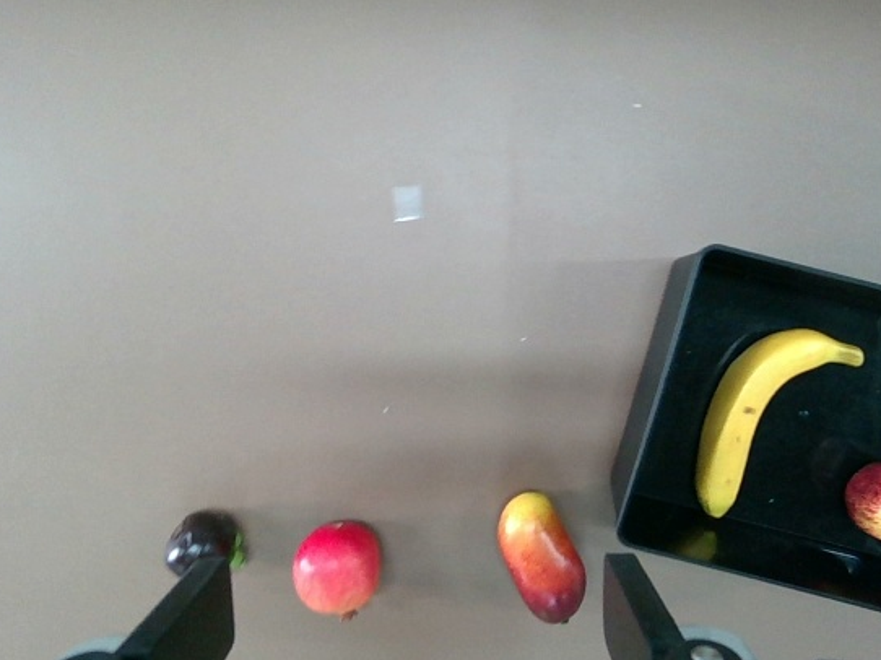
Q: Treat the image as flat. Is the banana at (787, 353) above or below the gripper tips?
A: above
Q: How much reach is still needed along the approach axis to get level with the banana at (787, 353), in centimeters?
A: 35.3 centimeters
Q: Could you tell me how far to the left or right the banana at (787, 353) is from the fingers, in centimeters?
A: right by 27.7 centimeters
